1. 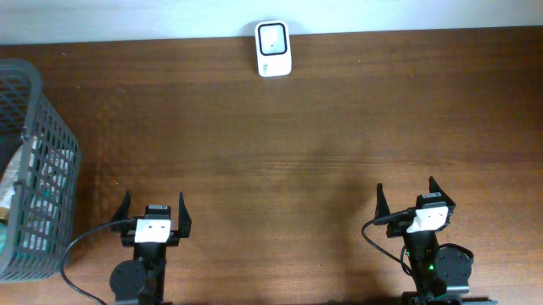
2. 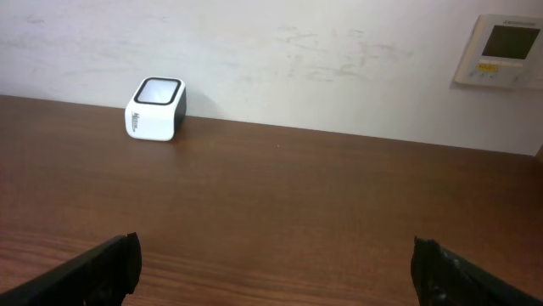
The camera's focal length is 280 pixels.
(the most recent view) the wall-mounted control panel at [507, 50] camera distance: 51.6 cm
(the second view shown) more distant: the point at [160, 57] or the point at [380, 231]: the point at [160, 57]
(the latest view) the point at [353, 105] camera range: 59.9 cm
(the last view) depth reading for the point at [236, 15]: 53.7 cm
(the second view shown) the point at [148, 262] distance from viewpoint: 28.8 cm
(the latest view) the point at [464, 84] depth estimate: 55.9 cm
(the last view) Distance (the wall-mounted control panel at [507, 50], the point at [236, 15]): 52.1 cm
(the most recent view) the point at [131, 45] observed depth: 58.1 cm
